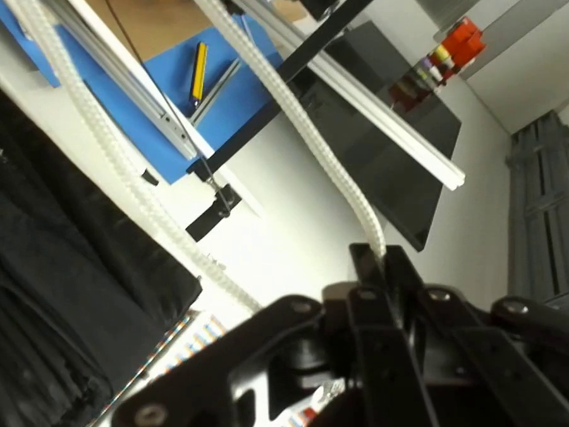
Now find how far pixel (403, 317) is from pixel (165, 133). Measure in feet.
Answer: 4.7 ft
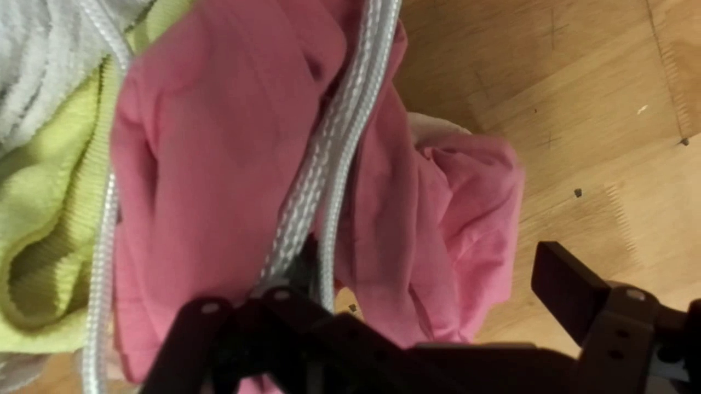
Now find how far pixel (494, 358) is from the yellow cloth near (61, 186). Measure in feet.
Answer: 0.5 ft
